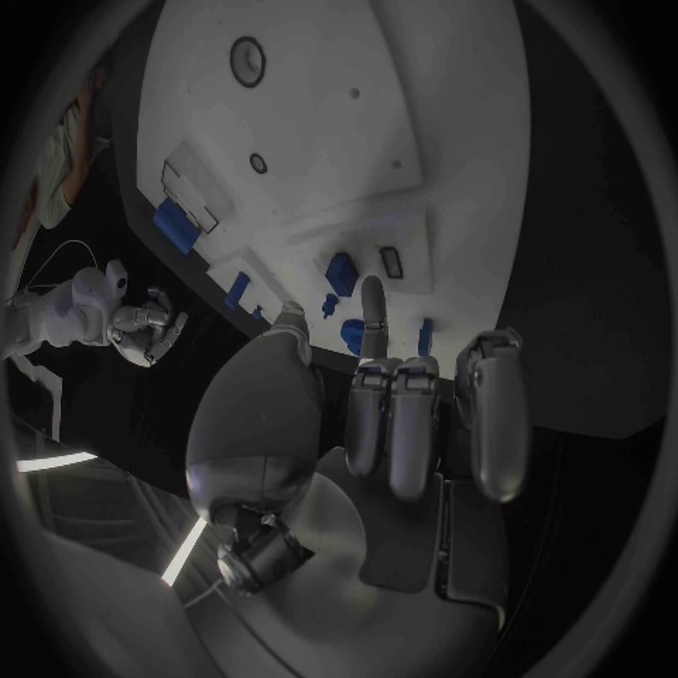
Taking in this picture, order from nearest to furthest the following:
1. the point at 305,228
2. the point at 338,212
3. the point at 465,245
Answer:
the point at 465,245, the point at 338,212, the point at 305,228

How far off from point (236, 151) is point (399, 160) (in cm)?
9.9

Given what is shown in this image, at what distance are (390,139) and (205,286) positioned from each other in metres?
0.48

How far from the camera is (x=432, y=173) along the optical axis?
0.236 ft

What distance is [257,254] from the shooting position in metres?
0.19

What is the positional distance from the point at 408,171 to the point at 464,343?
0.474 ft

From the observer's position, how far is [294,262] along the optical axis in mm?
162

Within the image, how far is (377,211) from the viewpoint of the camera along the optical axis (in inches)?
4.03

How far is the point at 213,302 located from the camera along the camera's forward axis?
496 mm

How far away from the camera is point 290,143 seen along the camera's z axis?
7.8 cm

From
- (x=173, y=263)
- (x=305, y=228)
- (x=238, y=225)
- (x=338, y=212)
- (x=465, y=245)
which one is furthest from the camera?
(x=173, y=263)

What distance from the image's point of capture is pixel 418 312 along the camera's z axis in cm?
16.3

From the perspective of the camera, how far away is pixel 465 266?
0.338 ft

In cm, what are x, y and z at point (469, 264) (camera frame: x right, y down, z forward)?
(8.0, -3.8, 10.1)

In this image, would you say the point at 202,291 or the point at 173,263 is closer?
the point at 173,263

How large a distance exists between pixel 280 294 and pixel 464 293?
0.656ft

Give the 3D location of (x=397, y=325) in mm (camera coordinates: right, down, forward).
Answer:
(58, -13, 194)

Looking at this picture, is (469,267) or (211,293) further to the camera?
(211,293)

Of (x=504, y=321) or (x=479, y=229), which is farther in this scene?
(x=504, y=321)

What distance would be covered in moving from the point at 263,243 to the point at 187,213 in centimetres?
11.1

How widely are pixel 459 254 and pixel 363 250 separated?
6.2 centimetres

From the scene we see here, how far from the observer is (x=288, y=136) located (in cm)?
7.4

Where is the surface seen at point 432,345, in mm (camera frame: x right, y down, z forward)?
(98, 4, 193)
